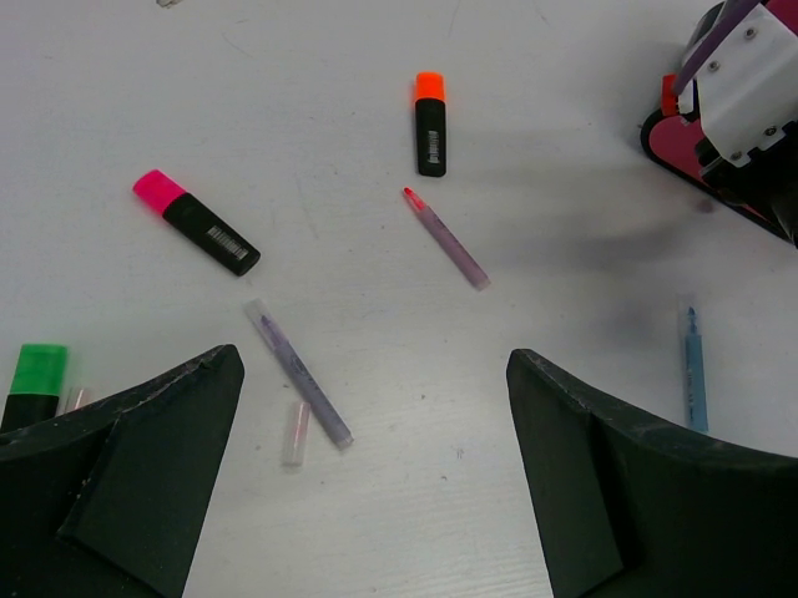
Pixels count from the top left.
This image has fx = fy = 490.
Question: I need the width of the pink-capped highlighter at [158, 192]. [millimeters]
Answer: 26 mm

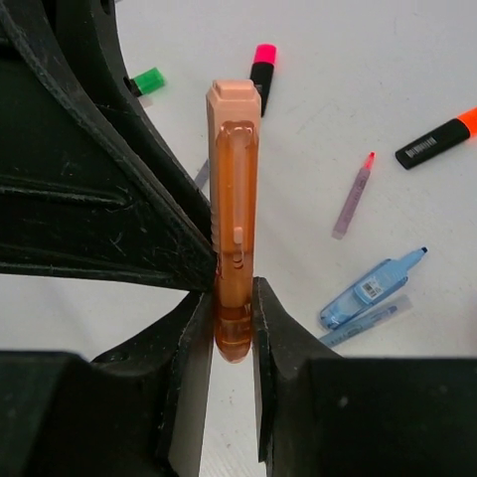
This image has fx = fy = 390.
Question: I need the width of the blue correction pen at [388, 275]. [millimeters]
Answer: 26 mm

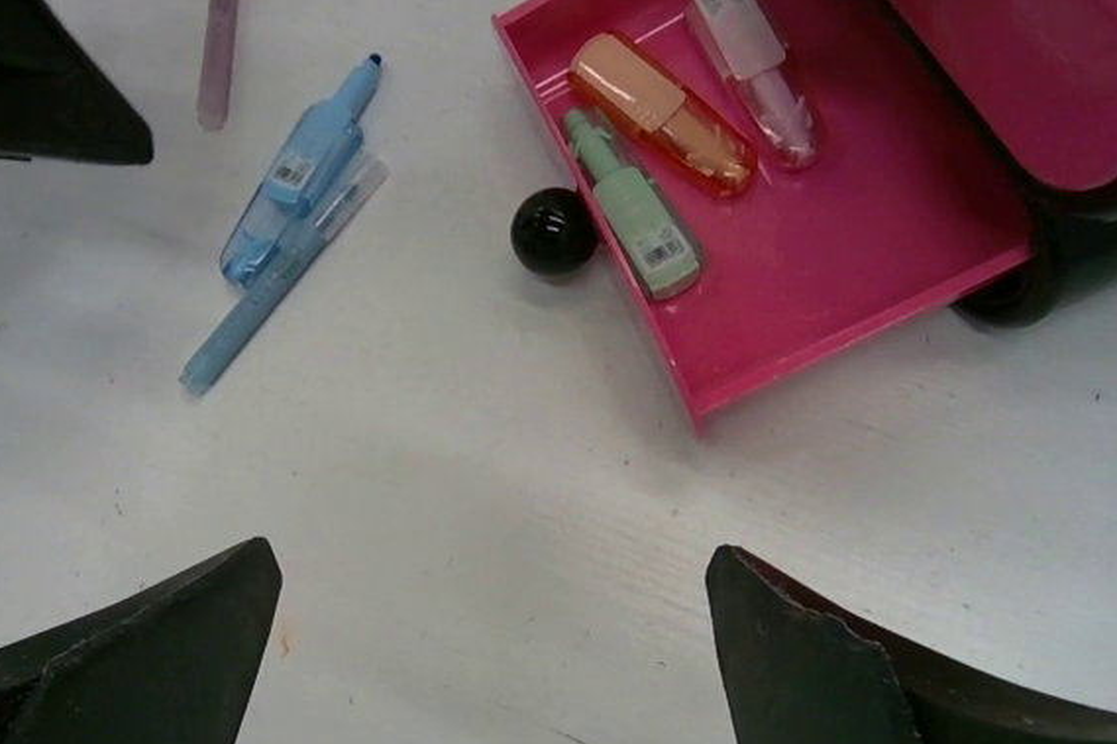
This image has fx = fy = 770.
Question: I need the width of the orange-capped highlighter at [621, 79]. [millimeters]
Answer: 23 mm

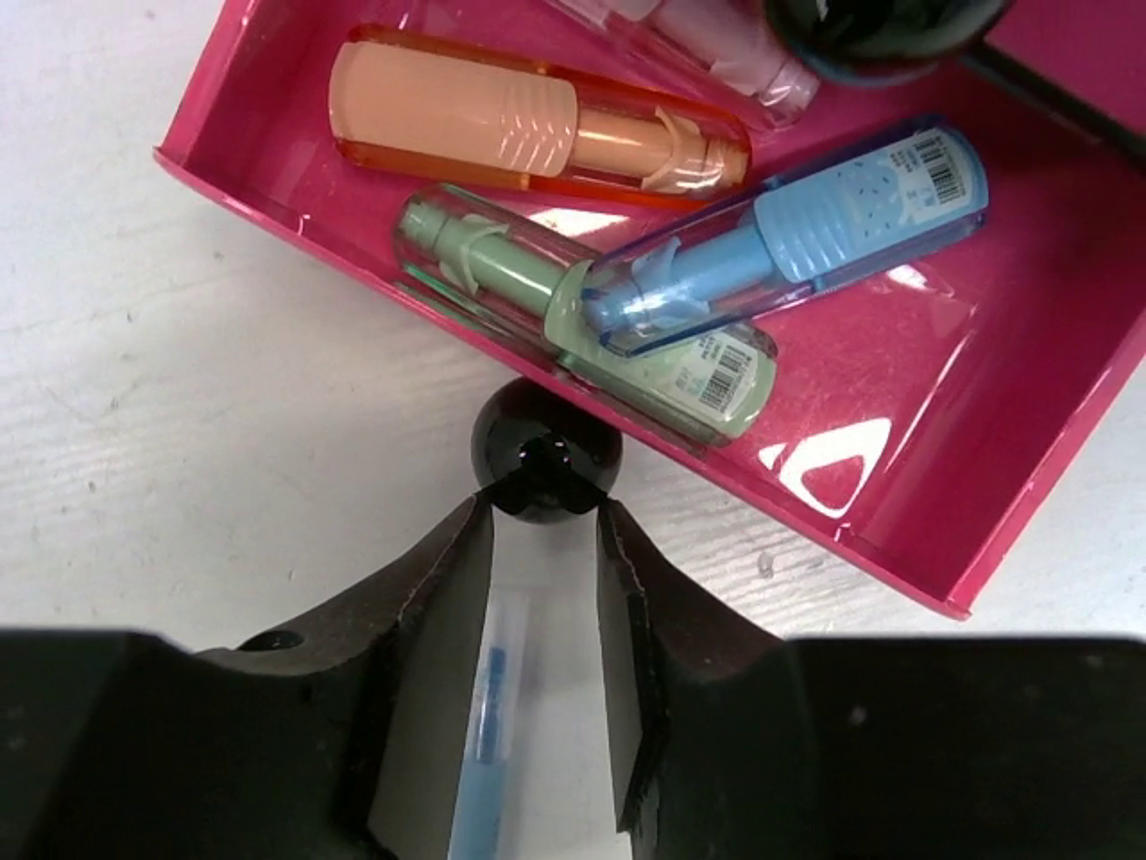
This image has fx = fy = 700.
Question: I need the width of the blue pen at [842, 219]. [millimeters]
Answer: 22 mm

